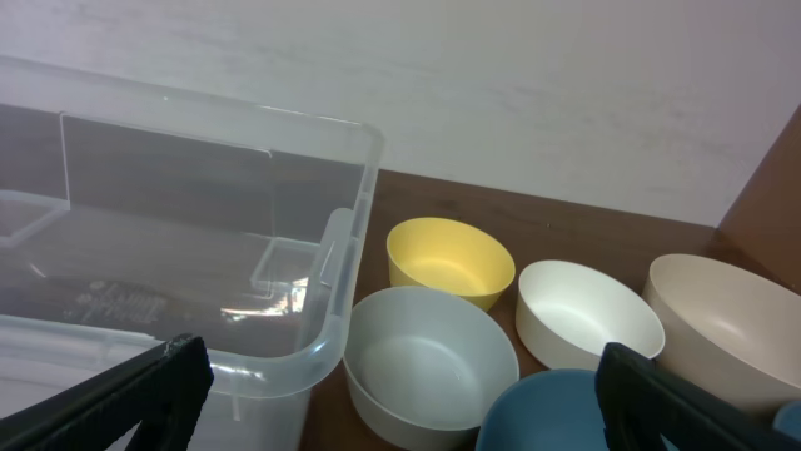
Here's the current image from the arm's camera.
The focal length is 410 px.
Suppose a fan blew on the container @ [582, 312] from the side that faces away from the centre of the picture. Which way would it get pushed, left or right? Left.
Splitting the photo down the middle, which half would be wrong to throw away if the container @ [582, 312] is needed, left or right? Right.
